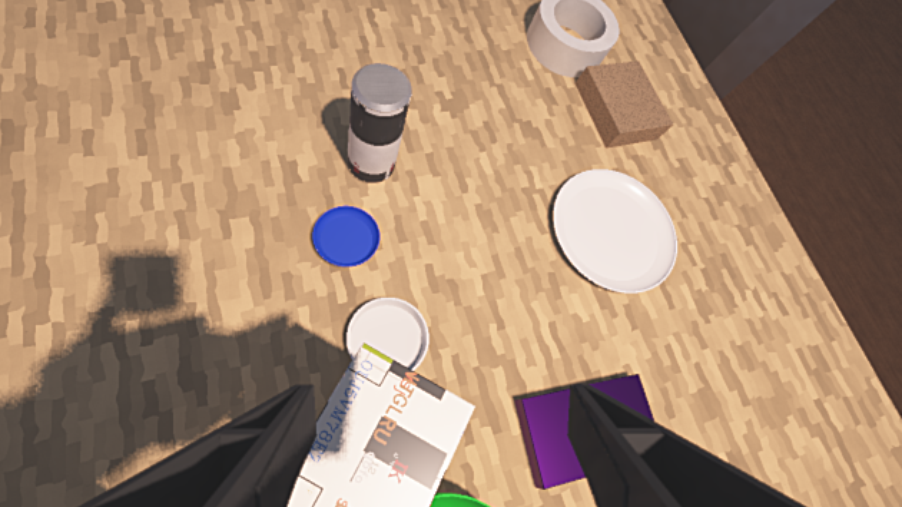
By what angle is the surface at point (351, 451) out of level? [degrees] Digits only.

0

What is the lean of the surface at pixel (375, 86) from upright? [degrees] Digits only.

90

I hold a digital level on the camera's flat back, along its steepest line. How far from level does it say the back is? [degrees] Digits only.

25

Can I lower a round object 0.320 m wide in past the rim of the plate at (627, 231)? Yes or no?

No

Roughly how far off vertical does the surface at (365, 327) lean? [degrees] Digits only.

90

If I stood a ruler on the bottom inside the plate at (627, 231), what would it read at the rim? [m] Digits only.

0.011

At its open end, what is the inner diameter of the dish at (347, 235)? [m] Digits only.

0.065

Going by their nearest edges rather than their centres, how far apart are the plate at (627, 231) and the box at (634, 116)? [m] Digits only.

0.044

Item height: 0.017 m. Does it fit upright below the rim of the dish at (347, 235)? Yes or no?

No

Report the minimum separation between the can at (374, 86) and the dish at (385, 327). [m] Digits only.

0.134

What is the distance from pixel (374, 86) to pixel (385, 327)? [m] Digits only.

0.226

